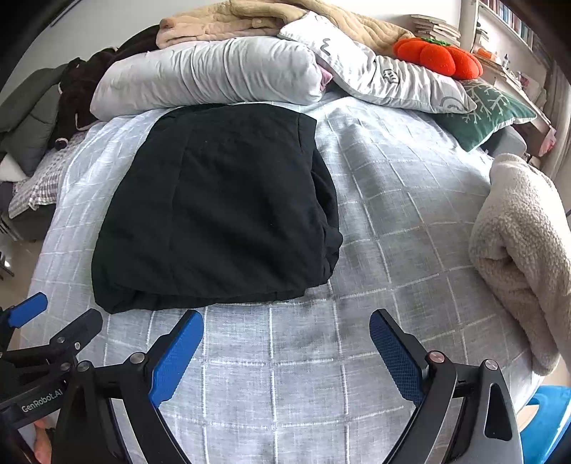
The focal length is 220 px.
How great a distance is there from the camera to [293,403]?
17.8 cm

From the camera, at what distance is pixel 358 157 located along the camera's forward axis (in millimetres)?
350

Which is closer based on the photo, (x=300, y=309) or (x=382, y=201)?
(x=300, y=309)

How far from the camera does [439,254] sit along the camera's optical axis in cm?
23.2

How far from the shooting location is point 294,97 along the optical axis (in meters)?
0.428

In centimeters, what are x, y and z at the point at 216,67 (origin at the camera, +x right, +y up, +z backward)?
(-16.3, 42.8, -36.7)

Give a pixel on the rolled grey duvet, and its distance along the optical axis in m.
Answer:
(214, 75), 0.384 m

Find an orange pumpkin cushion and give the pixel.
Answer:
[439, 57]

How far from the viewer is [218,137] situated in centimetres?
26.6

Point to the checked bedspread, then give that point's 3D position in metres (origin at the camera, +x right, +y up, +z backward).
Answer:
(393, 200), at (0.155, 0.070, -0.287)

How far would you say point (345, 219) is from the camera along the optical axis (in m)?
0.286

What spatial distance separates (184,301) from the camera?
0.226 metres

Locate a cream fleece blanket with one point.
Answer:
[518,243]

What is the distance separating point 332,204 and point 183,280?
0.188 m

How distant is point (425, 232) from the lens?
251 mm

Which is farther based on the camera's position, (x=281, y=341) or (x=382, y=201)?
(x=382, y=201)

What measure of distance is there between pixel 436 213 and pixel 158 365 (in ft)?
1.133

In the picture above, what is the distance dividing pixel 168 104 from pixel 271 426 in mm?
740

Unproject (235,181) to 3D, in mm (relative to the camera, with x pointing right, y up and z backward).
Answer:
(-57, 77, -236)

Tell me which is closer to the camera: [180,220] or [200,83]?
[180,220]

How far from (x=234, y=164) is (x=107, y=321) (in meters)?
0.282
